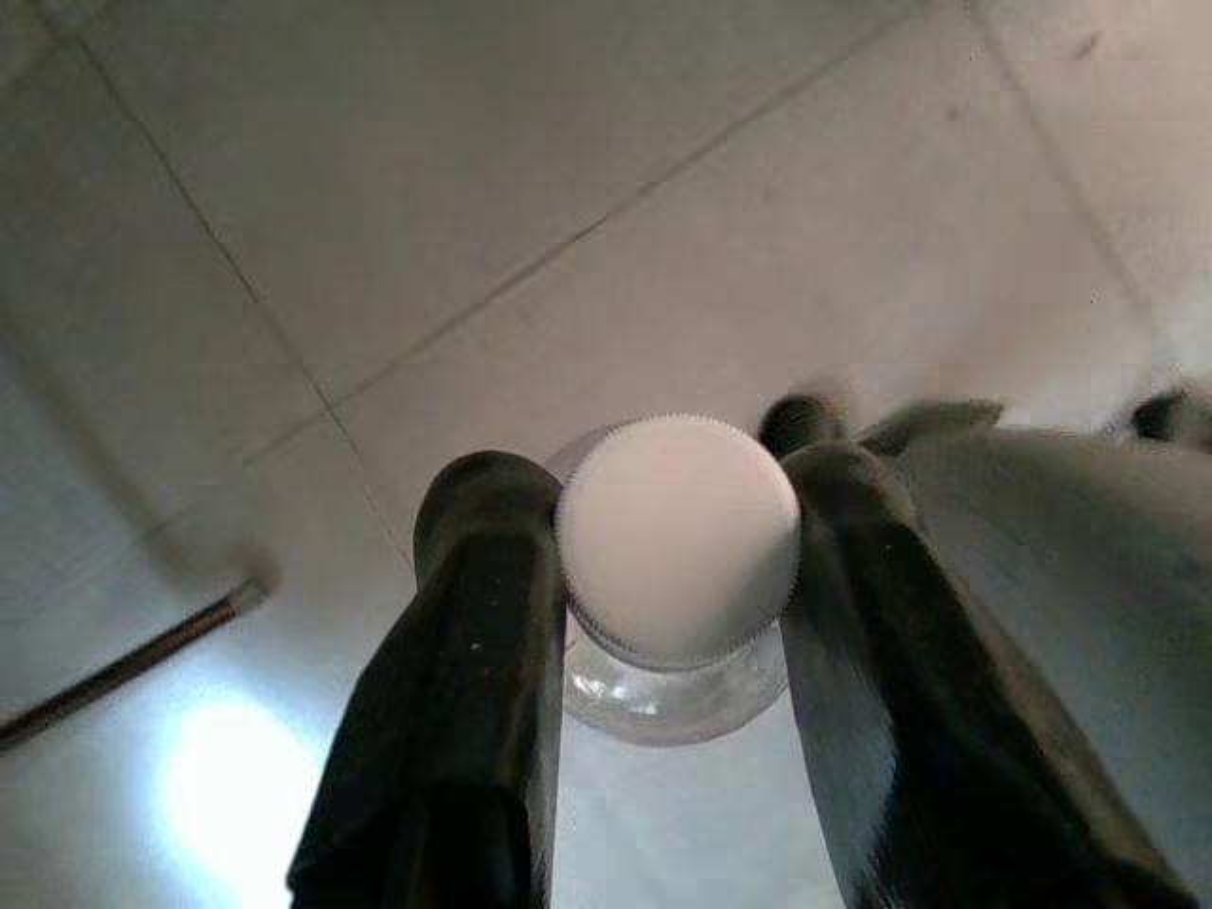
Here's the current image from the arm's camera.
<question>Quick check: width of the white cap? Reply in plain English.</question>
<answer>About 2.6 centimeters, judging by the image.</answer>
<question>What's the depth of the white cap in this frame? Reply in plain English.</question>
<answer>It's about 8.4 centimeters away.</answer>
